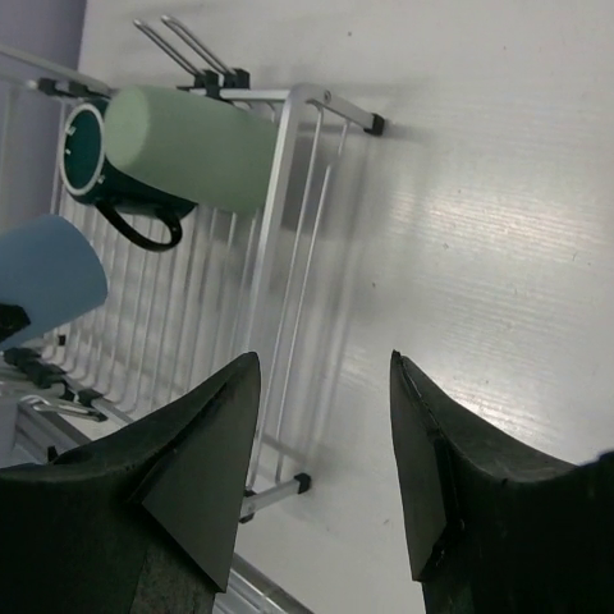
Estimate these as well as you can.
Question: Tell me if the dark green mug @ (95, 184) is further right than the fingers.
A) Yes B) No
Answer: B

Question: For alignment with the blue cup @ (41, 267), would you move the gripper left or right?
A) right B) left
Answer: B

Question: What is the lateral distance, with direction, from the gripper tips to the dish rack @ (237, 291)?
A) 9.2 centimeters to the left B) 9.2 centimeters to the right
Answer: A

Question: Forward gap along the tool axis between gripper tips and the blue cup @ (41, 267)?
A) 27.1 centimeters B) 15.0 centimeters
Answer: B

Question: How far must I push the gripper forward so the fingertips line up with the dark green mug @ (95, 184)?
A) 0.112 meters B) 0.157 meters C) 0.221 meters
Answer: C

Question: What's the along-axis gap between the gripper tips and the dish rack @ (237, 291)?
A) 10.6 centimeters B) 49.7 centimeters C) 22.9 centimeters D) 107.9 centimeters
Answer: C

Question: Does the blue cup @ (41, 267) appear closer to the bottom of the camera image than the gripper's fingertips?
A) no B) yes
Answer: A

